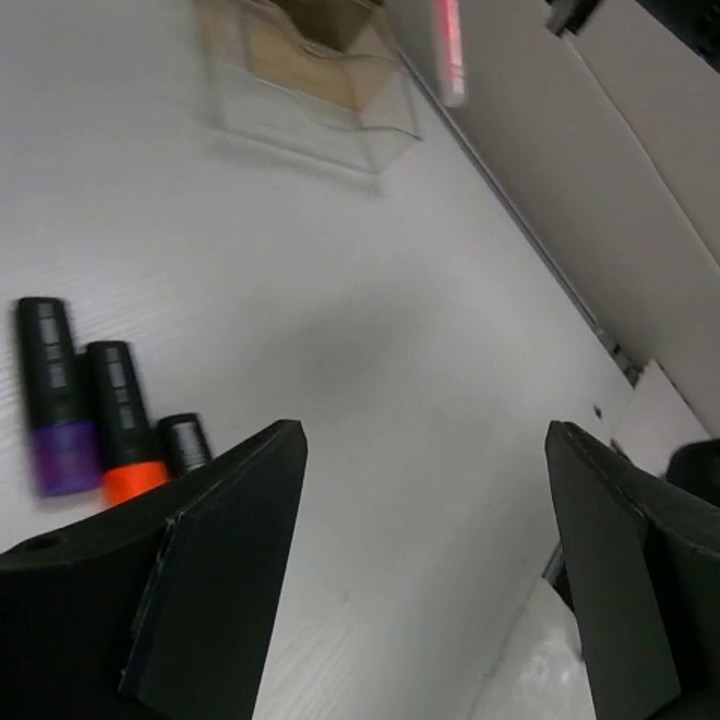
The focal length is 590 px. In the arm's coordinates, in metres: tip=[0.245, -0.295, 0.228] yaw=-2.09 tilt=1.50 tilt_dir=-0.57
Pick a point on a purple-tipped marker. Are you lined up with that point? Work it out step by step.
Purple-tipped marker: at (57, 413)
Where the gripper would land if lowered vertically: (161, 594)
Offset right in the image ~ -0.074 m
Offset up in the image ~ 0.071 m
Image right, in the arm's axes = (cos(yaw), sin(yaw)) = (cos(-2.09), sin(-2.09)) = (-0.496, -0.868)
Image up, in the arm's axes = (-sin(yaw), cos(yaw)) = (0.868, -0.496)
Move = offset right * image right + offset up * image up = -0.074 * (-0.496, -0.868) + 0.071 * (0.868, -0.496) = (0.098, 0.029) m
Goal = tip + move = (0.245, -0.295) + (0.098, 0.029) = (0.343, -0.266) m
Distance to move = sqrt(0.098**2 + 0.029**2) = 0.102 m
Lined up (within 0.02 m)? 0.102 >= 0.02, so no
